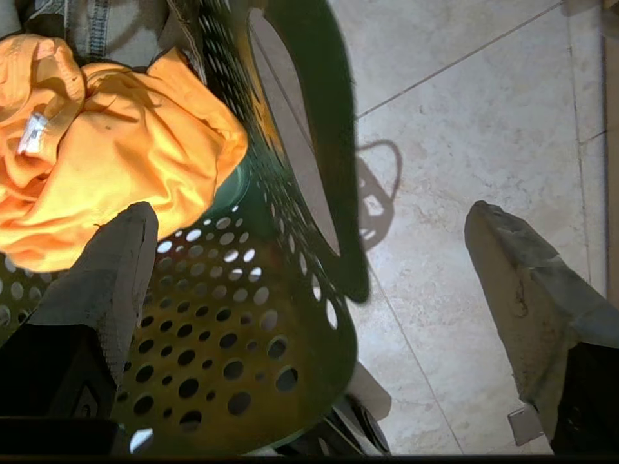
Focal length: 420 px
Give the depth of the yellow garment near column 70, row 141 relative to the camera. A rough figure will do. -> 10 inches
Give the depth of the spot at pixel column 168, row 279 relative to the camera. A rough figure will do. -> 17 inches
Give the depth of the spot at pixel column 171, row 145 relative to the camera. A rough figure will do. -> 12 inches
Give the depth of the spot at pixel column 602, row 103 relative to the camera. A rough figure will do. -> 24 inches
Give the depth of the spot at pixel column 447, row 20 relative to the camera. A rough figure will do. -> 20 inches
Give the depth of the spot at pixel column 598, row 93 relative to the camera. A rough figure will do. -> 23 inches
